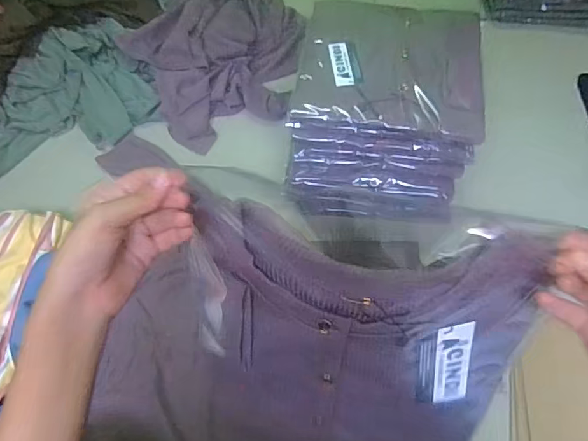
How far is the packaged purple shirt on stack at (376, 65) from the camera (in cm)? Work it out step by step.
Opposite edges: (297, 73), (483, 74)
True size: about 28.1 cm
Apparent size = sqrt((483 - 297)^2 + (74 - 73)^2) = 186 px
Focal length: about 460 px
Distance = focal length * true size / apparent size = 460 * 28.1 / 186 = 69.5 cm
